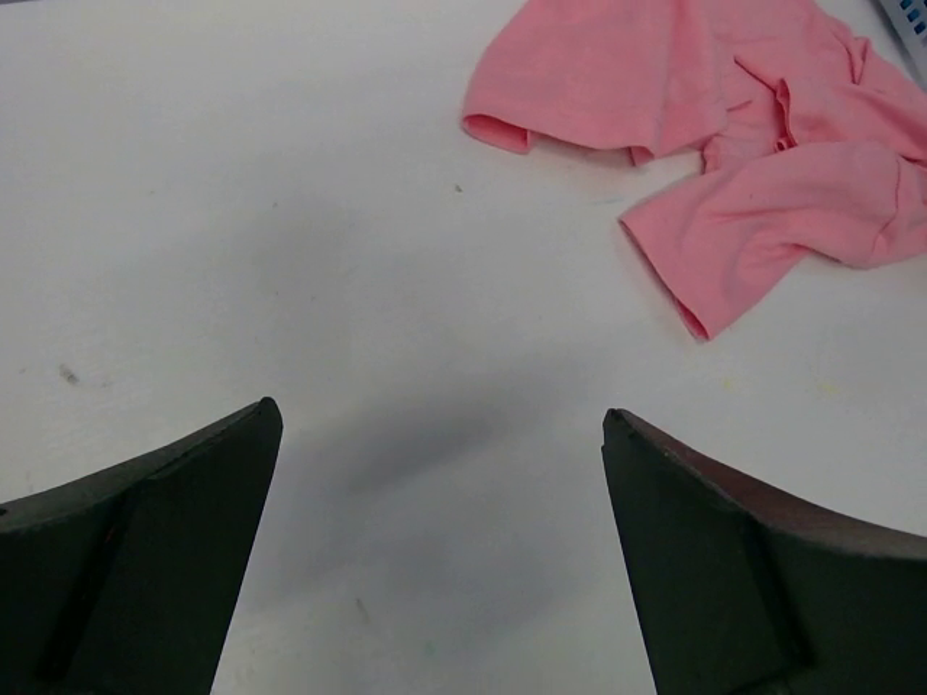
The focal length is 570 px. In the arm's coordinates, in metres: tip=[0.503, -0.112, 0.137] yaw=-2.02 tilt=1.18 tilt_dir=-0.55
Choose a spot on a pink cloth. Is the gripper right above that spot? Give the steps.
Pink cloth: pixel (806, 126)
Spot straight below the gripper: (388, 460)
Offset right in the picture ≈ 0.248 m
Offset up in the picture ≈ 0.211 m
Picture right, in the arm's axes = (cos(yaw), sin(yaw)) = (cos(-2.02), sin(-2.02)) = (-0.434, -0.901)
Picture up, in the arm's axes = (-sin(yaw), cos(yaw)) = (0.901, -0.434)
Move = offset right * picture right + offset up * picture up = 0.248 * (-0.434, -0.901) + 0.211 * (0.901, -0.434) = (0.082, -0.315) m
New position = tip + move = (0.503, -0.112) + (0.082, -0.315) = (0.585, -0.427) m
Distance to move = sqrt(0.082^2 + (-0.315)^2) = 0.325 m
Lined up (within 0.02 m)? 0.325 >= 0.02, so no
